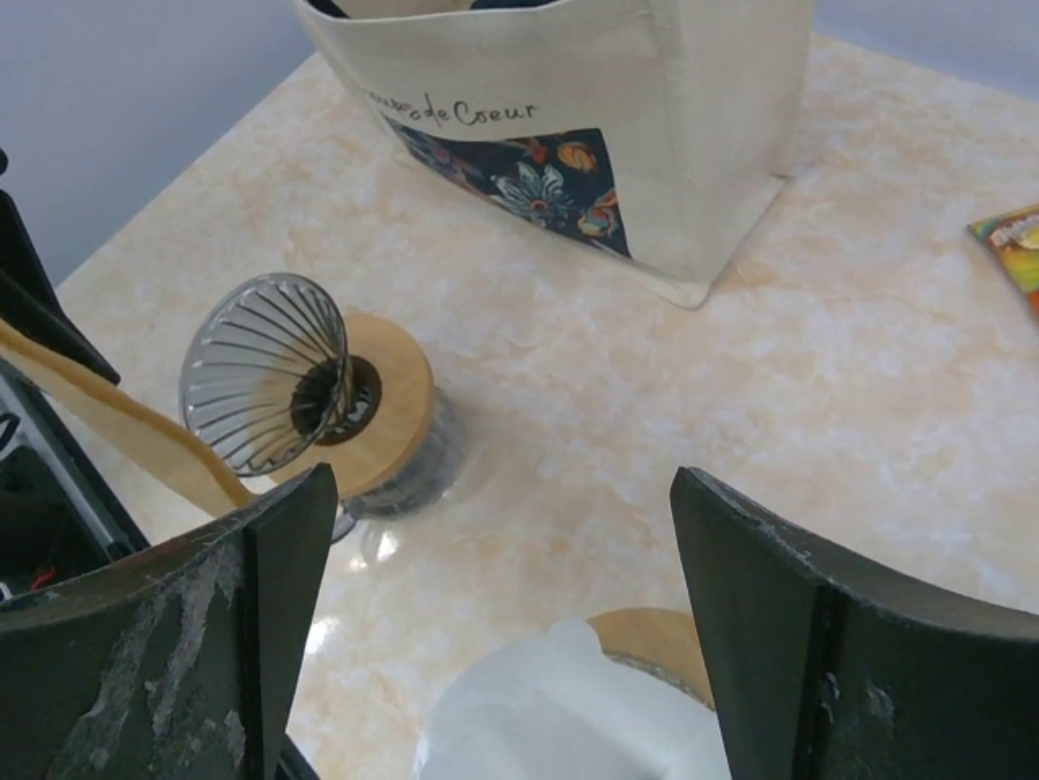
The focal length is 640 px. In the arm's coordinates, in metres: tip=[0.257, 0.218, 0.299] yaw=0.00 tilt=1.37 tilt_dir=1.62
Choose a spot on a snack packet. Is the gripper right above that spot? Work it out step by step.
Snack packet: pixel (1008, 234)
Spot straight below the gripper: (608, 639)
Gap right in the picture ~ 0.286 m
Gap up in the picture ~ 0.240 m
Picture right, in the arm's axes = (cos(yaw), sin(yaw)) = (cos(0.00), sin(0.00)) = (1.000, 0.000)
Picture up, in the arm's axes = (-sin(yaw), cos(yaw)) = (0.000, 1.000)
Move = gap right * picture right + gap up * picture up = 0.286 * (1.000, 0.000) + 0.240 * (0.000, 1.000) = (0.286, 0.240) m
New position = tip + move = (0.257, 0.218) + (0.286, 0.240) = (0.543, 0.458) m
Length of the move = sqrt(0.286**2 + 0.240**2) = 0.373 m
Lined up (within 0.02 m)? 0.373 >= 0.02, so no
